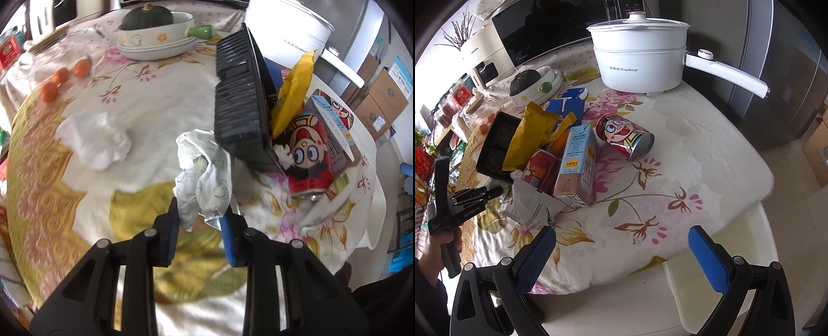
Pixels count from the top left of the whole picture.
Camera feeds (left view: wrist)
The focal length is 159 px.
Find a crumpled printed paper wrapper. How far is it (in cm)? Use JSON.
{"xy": [205, 176], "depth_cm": 10.1}
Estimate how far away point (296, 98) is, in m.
0.105
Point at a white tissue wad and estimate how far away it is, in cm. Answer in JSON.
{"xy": [97, 140], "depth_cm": 12.1}
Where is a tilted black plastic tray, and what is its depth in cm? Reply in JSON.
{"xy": [240, 103], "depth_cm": 7.7}
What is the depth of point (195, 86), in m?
0.213
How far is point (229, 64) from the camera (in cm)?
8.5
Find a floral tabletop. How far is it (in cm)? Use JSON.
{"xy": [160, 85], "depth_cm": 20.9}
